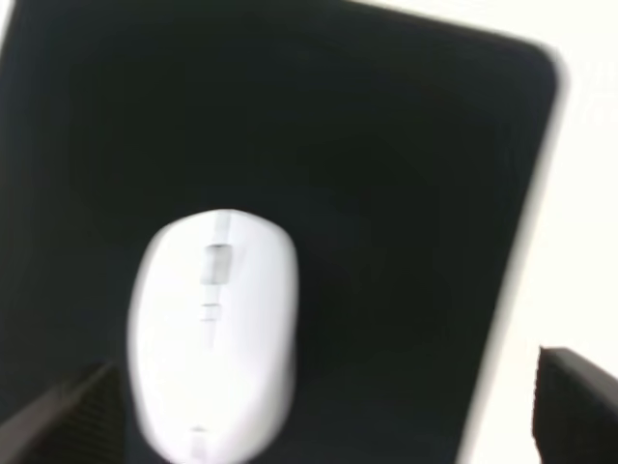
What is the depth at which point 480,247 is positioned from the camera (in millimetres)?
250

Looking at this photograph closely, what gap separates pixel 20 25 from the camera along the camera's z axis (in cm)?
26.4

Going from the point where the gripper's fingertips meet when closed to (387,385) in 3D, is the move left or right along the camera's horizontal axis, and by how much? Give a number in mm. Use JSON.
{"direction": "right", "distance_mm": 29}

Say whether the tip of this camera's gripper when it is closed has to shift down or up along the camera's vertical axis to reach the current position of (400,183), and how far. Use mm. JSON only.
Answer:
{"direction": "up", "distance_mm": 54}

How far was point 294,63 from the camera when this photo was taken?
0.846 ft

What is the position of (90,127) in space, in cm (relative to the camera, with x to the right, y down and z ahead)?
(-9.5, -4.8, 25.8)

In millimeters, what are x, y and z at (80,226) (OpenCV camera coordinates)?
(-98, -4, 254)

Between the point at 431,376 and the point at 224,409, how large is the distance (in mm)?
88

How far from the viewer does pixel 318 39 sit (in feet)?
0.85

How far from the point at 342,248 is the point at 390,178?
0.04 meters

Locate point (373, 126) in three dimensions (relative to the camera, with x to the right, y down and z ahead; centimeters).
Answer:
(2.9, -4.8, 25.5)

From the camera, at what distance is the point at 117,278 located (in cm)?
25.1

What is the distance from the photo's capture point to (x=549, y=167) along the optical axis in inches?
10.13

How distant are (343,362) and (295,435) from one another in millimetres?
36

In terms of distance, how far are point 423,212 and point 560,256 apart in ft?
0.20

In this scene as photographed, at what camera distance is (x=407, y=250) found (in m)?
0.25

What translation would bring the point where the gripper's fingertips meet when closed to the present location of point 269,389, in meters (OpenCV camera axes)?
(-0.019, 0.028, 0.106)

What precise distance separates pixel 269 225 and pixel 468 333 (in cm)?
9.6

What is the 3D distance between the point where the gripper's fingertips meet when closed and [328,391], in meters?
0.13

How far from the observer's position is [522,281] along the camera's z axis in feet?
0.83

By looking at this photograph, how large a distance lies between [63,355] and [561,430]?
0.683 ft

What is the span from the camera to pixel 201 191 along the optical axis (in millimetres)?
254
